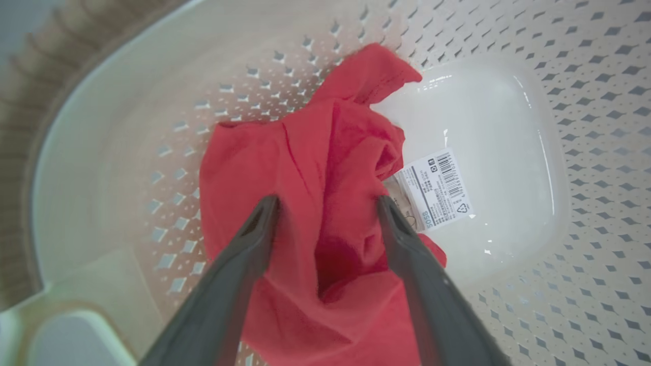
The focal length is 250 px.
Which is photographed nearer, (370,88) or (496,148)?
(370,88)

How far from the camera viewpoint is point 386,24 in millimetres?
141

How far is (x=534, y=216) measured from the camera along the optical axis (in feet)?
0.734

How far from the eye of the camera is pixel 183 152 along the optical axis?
0.127 meters

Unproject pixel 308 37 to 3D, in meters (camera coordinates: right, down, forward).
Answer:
(-0.009, -0.080, 0.124)

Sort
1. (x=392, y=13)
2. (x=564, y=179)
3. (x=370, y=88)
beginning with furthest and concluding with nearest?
(x=564, y=179) → (x=370, y=88) → (x=392, y=13)

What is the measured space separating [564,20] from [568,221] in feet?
0.511

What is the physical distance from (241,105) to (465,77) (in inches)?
7.51

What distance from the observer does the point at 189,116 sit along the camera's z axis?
12.0 cm

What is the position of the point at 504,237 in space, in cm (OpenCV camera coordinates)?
(17.0, 4.1, 23.1)

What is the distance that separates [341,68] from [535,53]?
158 mm

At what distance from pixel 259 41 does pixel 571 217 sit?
0.885 ft

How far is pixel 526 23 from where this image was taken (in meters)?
0.167

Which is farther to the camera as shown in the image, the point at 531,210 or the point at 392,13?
the point at 531,210

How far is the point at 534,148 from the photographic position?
0.706ft

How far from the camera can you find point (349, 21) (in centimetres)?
12.6

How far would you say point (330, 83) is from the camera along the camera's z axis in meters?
0.150

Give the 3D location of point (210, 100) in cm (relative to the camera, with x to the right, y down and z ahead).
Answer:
(-5.8, -4.7, 12.3)

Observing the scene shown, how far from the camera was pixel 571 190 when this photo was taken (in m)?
0.200

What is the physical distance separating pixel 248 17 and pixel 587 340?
0.849 ft

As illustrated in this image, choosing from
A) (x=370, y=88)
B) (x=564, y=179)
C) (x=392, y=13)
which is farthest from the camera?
(x=564, y=179)

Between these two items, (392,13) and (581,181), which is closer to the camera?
(392,13)

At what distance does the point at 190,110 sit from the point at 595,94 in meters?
0.260
